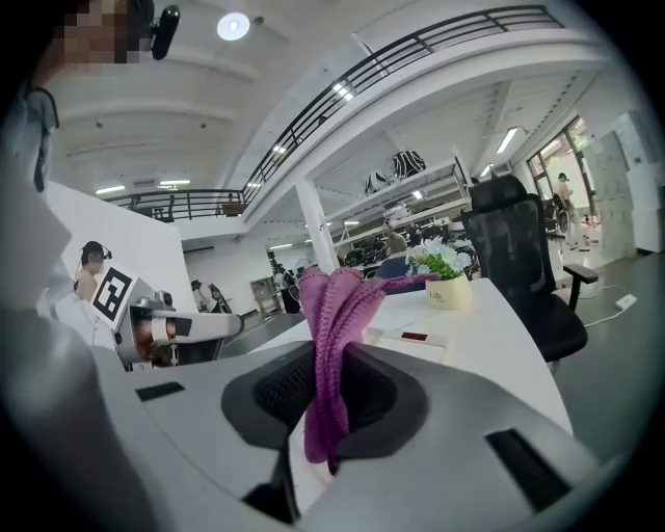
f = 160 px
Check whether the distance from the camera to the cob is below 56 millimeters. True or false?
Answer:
No cob in view
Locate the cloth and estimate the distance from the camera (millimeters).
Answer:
(335, 333), 93 millimeters
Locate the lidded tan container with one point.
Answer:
Can't see any lidded tan container
